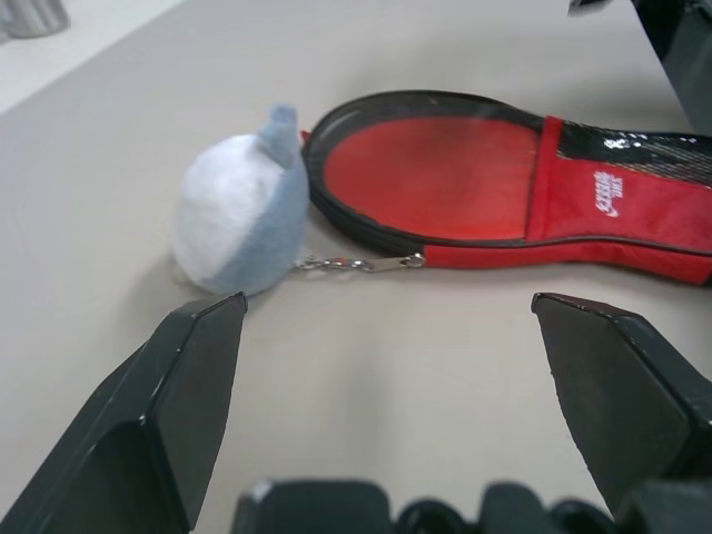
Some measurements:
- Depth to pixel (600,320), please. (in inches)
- 3 inches.
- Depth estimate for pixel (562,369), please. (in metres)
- 0.09 metres.
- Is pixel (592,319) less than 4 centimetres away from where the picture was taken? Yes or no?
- No.
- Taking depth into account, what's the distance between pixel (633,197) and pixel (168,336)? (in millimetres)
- 258 millimetres.
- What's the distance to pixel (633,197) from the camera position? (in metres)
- 0.24 metres.
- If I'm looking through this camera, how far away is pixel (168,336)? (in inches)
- 3 inches.
